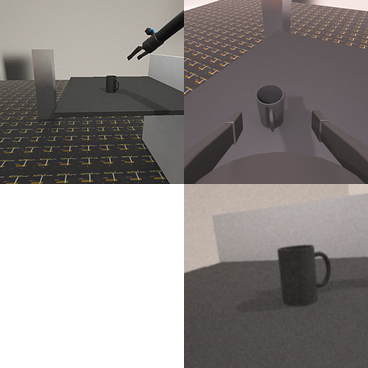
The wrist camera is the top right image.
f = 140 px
**Please identify which of the mug at (277, 108) and the point at (250, 43) is nearest the camera.
(1) the point at (250, 43) (2) the mug at (277, 108)**
(2)

**Please identify which of the point at (352, 79) and the point at (243, 168) is nearest the camera.
(1) the point at (352, 79) (2) the point at (243, 168)**
(2)

**Please identify which of the point at (338, 74) and the point at (212, 110) is nearest the camera.
(1) the point at (338, 74) (2) the point at (212, 110)**
(2)

**Could you tell me how far apart the point at (250, 43) and the mug at (277, 108) really are?
(1) 171 cm (2) 244 cm**
(2)

**how far away is the point at (242, 89) from the camera in this shot
(1) 55 cm (2) 12 cm (3) 26 cm**
(1)

**So how far away from us is the point at (254, 109) in this picture?
(1) 48 cm (2) 29 cm (3) 17 cm (4) 81 cm**
(1)

